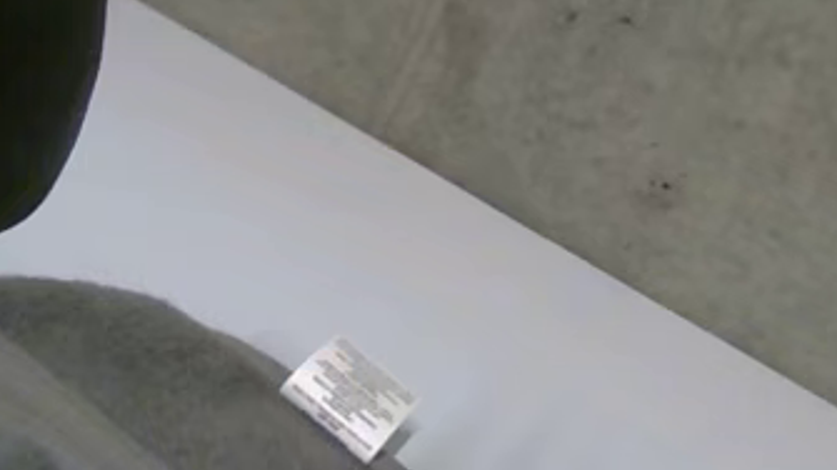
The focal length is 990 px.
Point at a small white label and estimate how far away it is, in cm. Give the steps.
Pixel: (338, 386)
Endpoints: (308, 362), (393, 432)
Size in the image = sqrt((393 - 308)^2 + (432 - 362)^2) = 110 px
Actual size ≈ 4.4 cm
Distance from the camera = focal length * actual size / size in the image = 990 * 4.4 / 110 = 39.6 cm
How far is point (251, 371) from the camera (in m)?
0.39
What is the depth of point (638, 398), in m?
0.58
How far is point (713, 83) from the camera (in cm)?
67.3
